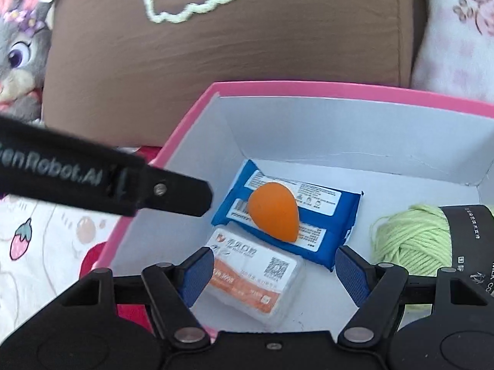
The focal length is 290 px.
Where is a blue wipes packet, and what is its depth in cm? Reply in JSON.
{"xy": [338, 218], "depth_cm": 25.2}
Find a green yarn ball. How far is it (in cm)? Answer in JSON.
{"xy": [422, 245], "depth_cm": 16.5}
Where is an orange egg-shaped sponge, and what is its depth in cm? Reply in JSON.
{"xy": [273, 216], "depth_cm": 23.0}
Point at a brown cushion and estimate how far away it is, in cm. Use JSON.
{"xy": [238, 30], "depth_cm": 23.0}
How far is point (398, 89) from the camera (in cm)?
20.9
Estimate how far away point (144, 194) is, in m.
0.090
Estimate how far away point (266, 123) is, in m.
0.287
